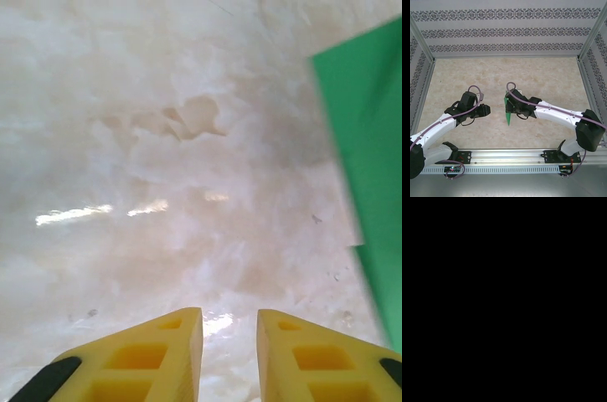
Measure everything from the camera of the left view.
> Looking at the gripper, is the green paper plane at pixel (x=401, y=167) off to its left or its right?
right
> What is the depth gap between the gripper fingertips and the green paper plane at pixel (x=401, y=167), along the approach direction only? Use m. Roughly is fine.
0.06
